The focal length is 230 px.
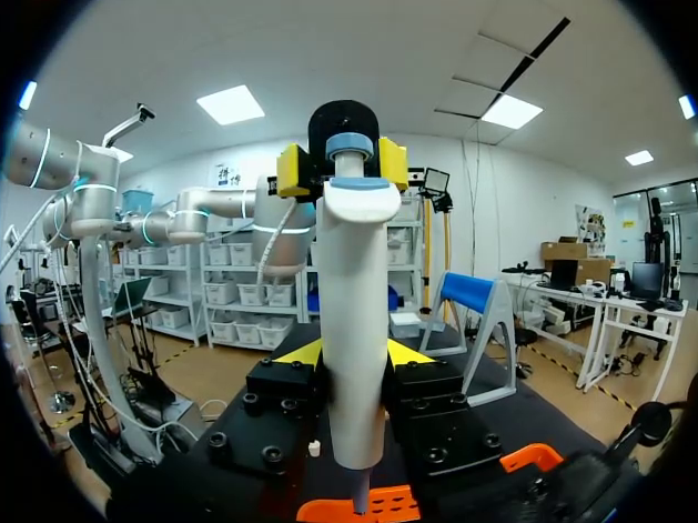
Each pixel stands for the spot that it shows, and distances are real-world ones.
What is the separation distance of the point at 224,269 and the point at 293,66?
2.075 meters

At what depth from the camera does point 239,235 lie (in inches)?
104.28

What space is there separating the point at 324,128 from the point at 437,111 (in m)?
2.629

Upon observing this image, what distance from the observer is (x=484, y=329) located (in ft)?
1.213

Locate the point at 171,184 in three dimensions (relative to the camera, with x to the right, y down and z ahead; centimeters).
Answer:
(-284.1, -119.2, 278.6)

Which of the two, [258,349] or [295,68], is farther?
[258,349]

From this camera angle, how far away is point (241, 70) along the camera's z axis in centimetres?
133.5

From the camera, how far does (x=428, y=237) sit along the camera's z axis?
2.043 metres

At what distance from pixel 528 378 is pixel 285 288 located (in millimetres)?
2478

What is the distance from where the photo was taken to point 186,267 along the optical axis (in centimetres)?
220.5

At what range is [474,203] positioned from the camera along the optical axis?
264.1cm

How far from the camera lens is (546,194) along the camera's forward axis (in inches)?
101.85

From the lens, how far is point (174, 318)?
7.836 feet

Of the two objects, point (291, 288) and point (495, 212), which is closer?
point (291, 288)

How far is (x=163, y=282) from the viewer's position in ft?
8.418

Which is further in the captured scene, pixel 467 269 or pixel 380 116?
pixel 467 269

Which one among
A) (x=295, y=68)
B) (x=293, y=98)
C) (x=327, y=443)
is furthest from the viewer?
(x=293, y=98)

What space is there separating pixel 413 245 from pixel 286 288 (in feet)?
4.720

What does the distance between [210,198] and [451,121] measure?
107.35 inches

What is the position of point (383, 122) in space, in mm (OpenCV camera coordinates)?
(401, -1659, 2432)

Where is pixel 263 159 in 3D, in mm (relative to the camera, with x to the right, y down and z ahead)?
(-1134, -1334, 2732)

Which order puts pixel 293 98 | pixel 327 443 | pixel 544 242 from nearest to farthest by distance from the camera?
pixel 327 443 < pixel 293 98 < pixel 544 242

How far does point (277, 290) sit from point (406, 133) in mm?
2463
